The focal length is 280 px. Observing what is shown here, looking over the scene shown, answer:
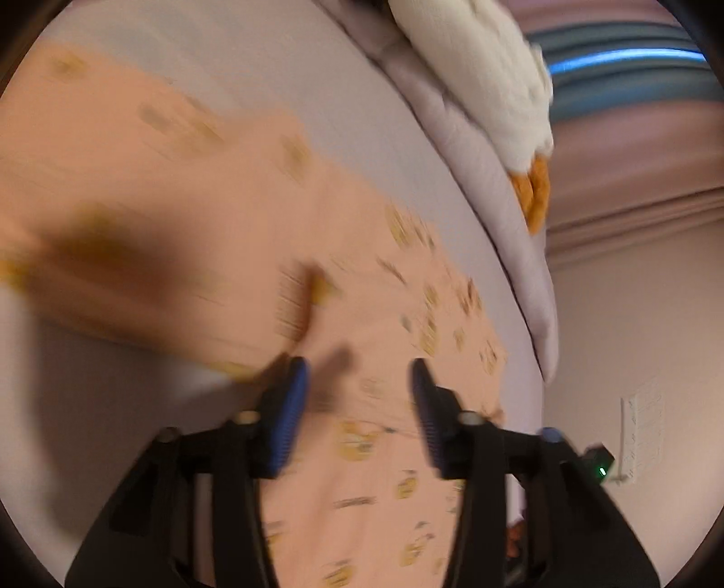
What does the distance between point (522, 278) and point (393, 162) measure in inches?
16.01

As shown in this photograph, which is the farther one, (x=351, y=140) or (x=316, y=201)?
(x=351, y=140)

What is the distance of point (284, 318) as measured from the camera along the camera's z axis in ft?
0.416

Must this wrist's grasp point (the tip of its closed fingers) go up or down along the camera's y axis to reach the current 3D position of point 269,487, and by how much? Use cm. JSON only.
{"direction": "down", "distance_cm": 5.1}

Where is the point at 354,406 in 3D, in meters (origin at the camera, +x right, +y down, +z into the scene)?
(-0.005, 0.063, 0.149)

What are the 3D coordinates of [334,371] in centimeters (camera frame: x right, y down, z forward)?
(-1.5, 4.0, 14.4)

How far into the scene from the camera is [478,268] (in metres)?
0.387

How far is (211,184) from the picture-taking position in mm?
107

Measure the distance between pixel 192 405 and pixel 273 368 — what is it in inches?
1.61

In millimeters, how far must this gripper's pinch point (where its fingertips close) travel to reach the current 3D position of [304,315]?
39

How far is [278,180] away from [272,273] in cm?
5.5

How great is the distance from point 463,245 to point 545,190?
43.2cm

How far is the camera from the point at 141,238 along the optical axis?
3.08 inches

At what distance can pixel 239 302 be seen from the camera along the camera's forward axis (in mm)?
110

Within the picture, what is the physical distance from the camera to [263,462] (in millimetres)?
64

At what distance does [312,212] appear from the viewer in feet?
0.508

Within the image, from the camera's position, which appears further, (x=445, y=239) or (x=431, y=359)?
(x=445, y=239)

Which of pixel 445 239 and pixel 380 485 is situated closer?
pixel 380 485

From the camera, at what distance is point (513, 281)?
529 mm

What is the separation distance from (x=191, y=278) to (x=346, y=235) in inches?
4.05

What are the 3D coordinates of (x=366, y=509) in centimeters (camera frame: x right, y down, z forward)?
(0.2, 13.2, 13.5)

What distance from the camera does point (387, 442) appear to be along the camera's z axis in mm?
163

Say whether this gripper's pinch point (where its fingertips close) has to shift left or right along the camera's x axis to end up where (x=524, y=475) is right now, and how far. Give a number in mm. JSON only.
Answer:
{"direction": "right", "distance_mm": 52}

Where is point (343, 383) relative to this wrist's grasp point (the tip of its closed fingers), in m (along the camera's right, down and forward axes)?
(-0.011, 0.013, 0.016)

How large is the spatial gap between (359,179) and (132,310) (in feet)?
0.573

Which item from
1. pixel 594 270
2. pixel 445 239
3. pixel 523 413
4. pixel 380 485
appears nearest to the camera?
pixel 380 485

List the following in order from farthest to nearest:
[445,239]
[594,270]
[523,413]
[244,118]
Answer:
1. [594,270]
2. [523,413]
3. [445,239]
4. [244,118]
